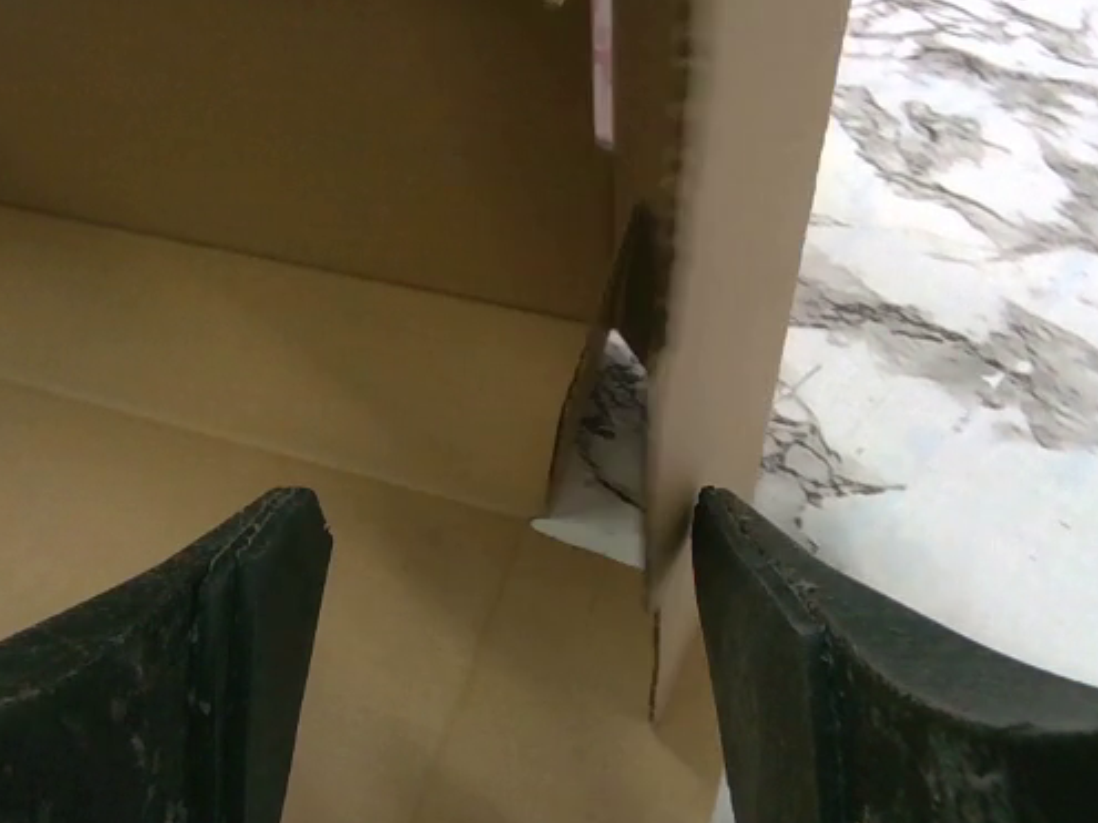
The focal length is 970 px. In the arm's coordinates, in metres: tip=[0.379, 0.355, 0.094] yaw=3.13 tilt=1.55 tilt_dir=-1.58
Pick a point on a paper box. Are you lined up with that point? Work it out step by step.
Paper box: at (112, 125)
Going straight down, the gripper lands at: (534, 698)
Gap right in the image: about -0.113 m
Gap up in the image: about 0.143 m
Image right, in the arm's axes = (cos(yaw), sin(yaw)) = (cos(3.13), sin(3.13)) = (-1.000, 0.012)
Image up, in the arm's axes = (-sin(yaw), cos(yaw)) = (-0.012, -1.000)
Move = gap right * image right + gap up * image up = -0.113 * (-1.000, 0.012) + 0.143 * (-0.012, -1.000) = (0.111, -0.144) m
New position = tip + move = (0.379, 0.355) + (0.111, -0.144) = (0.490, 0.211) m
Length of the move = sqrt(0.111^2 + (-0.144)^2) = 0.182 m
Lined up (within 0.02 m)? 0.182 >= 0.02, so no
